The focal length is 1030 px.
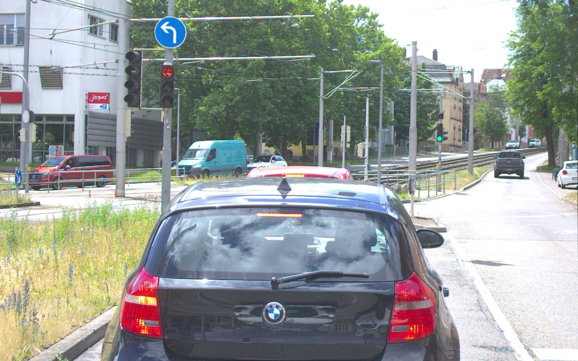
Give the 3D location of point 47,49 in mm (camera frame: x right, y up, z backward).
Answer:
(-16084, 8493, -69294)

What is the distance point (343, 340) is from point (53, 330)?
13.8 ft

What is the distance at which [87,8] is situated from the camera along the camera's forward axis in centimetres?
6864

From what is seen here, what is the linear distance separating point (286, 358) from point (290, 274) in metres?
0.52

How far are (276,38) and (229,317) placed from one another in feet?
225

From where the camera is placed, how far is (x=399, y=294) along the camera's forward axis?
4390mm

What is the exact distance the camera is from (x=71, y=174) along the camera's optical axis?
55923mm

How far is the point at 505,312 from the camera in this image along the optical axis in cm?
1089

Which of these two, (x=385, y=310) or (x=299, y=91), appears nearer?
(x=385, y=310)

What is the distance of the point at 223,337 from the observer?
4.32m

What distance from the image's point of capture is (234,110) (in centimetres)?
7056

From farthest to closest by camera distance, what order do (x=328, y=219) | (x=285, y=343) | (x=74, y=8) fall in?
(x=74, y=8)
(x=328, y=219)
(x=285, y=343)

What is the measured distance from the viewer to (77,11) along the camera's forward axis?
68844mm

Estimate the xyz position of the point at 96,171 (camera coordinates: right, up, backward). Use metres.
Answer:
(-9.08, 0.27, -49.12)

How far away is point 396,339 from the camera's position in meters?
4.39

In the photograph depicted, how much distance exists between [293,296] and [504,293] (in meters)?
8.45

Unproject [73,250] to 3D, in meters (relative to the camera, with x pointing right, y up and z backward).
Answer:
(-2.98, -1.02, -14.39)

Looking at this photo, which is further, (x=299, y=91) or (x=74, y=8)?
(x=299, y=91)

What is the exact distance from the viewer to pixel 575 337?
30.4 feet

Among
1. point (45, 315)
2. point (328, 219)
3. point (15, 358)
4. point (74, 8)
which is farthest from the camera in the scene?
point (74, 8)

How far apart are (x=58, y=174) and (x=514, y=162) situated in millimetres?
30816

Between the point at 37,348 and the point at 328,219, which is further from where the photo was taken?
the point at 37,348

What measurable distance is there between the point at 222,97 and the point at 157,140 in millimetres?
10045
